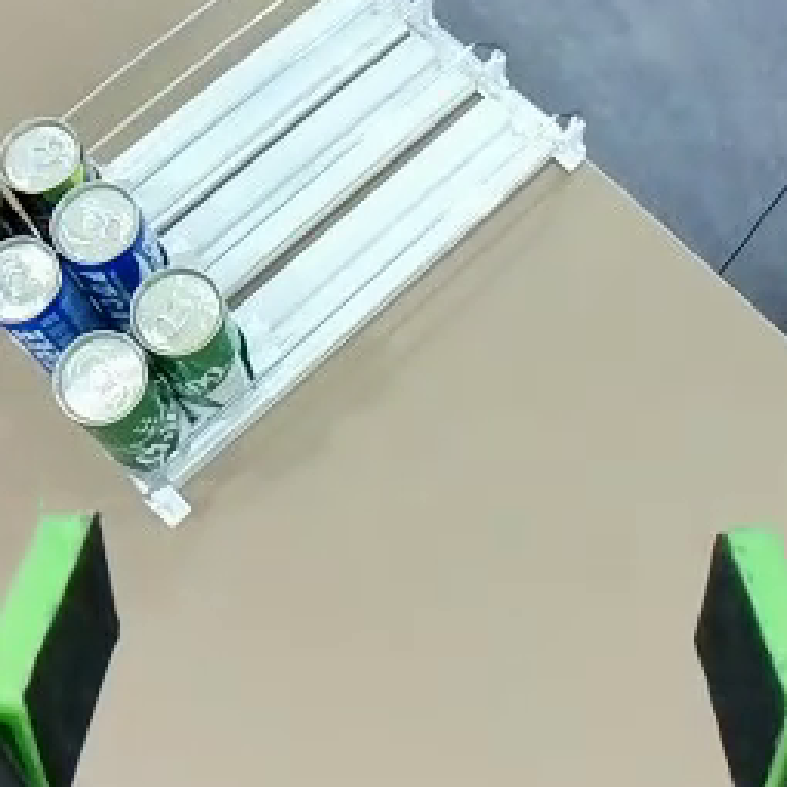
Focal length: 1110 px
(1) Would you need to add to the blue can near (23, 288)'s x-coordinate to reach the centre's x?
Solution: yes
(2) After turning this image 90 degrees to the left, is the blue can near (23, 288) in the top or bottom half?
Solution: bottom
